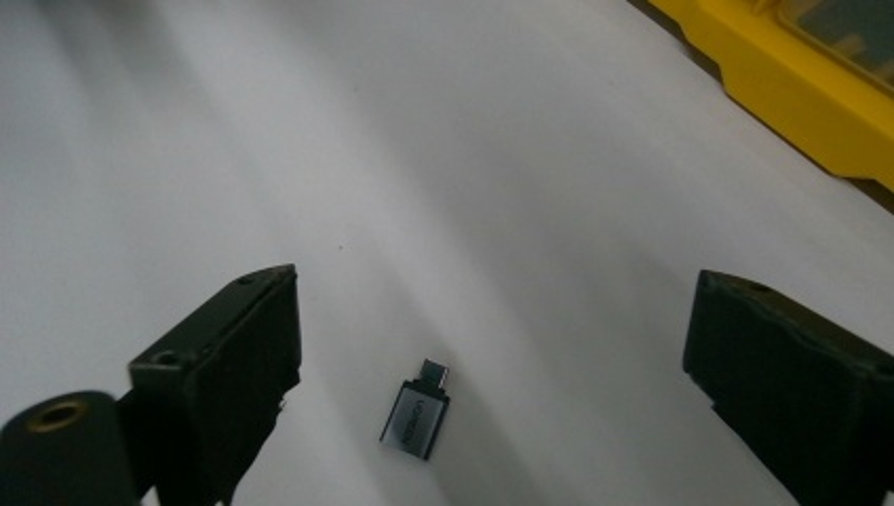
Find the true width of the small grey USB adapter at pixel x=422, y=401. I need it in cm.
~1.4 centimeters
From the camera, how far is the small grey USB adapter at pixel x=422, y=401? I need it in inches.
~5.1 inches
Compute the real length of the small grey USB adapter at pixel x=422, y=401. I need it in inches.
~1.0 inches
